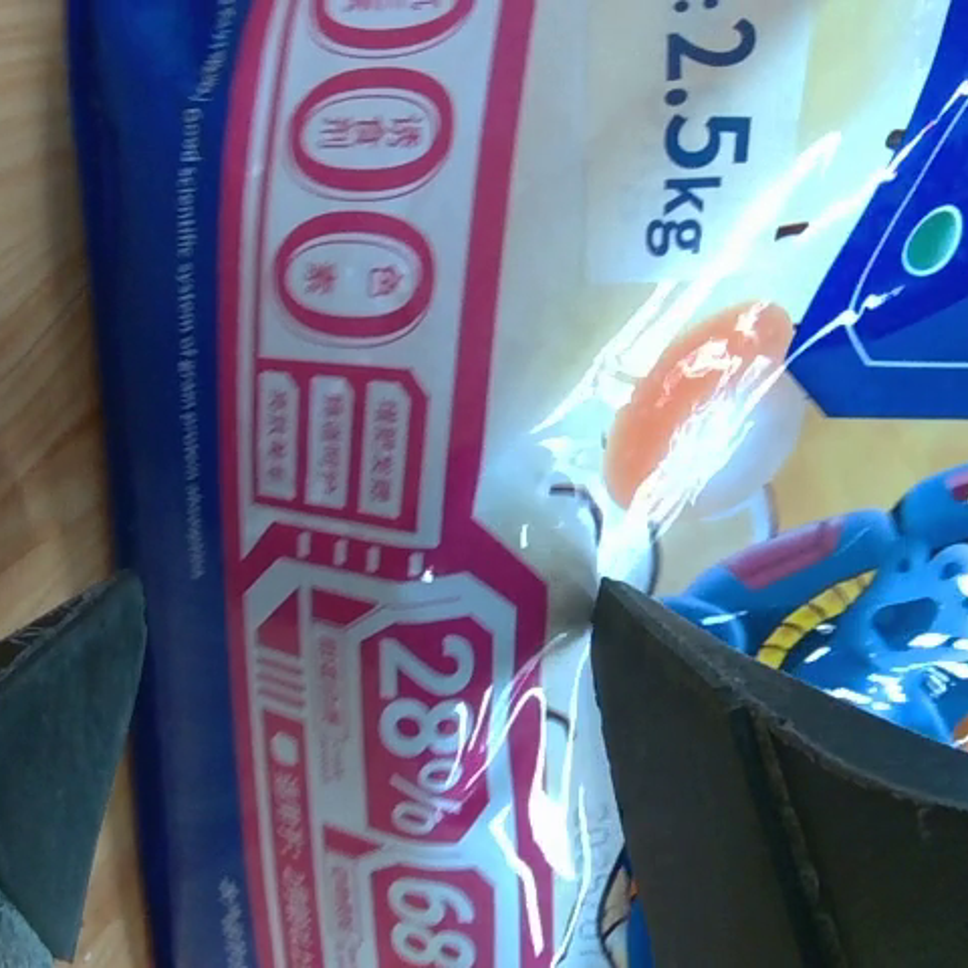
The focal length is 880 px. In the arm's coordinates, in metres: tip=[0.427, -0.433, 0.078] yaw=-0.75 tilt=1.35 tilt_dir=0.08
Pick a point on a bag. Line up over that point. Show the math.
Bag: at (686, 297)
Going straight down, the gripper lands at: (364, 593)
Gap right in the picture ≈ 0.002 m
Gap up in the picture ≈ 0.049 m
Picture right, in the arm's axes = (cos(yaw), sin(yaw)) = (cos(-0.75), sin(-0.75)) = (0.732, -0.682)
Picture up, in the arm's axes = (-sin(yaw), cos(yaw)) = (0.682, 0.732)
Move = gap right × picture right + gap up × picture up = 0.002 × (0.732, -0.682) + 0.049 × (0.682, 0.732) = (0.035, 0.035) m
New position = tip + move = (0.427, -0.433) + (0.035, 0.035) = (0.462, -0.398) m
Distance to move = √(0.035² + 0.035²) = 0.049 m
Lined up before moving (within 0.02 m)? 0.049 ≥ 0.02, so no
